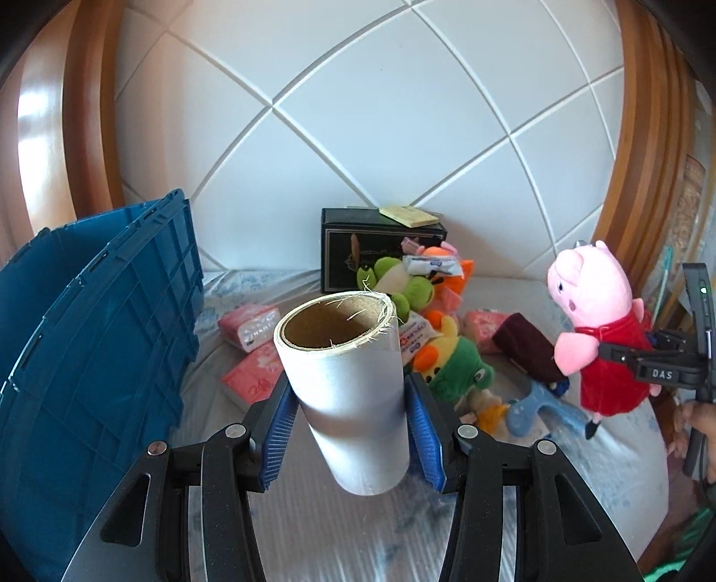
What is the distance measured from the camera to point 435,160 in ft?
1.98

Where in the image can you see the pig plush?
[598, 331]

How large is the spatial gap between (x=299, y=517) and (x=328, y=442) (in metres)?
0.29

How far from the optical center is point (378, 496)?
0.32 meters

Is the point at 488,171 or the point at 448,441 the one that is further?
the point at 488,171

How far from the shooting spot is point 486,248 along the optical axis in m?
0.77

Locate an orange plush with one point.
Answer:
(456, 285)

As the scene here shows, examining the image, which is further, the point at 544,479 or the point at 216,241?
the point at 216,241

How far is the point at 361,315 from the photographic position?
0.12 m

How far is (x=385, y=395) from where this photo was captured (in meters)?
0.10

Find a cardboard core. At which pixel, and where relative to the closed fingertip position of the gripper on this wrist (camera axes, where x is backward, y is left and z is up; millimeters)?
[345, 381], offset (41, 2, 10)

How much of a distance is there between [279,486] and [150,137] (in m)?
0.83

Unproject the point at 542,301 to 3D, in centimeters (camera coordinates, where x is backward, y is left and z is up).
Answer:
(-72.6, -59.9, 1.3)

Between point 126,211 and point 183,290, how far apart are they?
0.655 feet

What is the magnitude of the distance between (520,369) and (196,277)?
0.66 meters

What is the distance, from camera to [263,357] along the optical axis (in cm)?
44.3

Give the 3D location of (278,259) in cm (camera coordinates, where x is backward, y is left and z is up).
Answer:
(-75.4, 21.2, 13.1)

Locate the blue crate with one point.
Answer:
[99, 340]

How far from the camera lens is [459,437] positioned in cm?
7.1

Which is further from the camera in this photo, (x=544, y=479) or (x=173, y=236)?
(x=173, y=236)

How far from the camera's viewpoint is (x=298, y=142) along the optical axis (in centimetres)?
56.0

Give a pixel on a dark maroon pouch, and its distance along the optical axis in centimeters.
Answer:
(528, 349), 46.3 centimeters

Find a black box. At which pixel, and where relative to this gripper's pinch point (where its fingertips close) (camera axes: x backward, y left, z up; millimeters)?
(381,246), offset (-468, -62, 165)
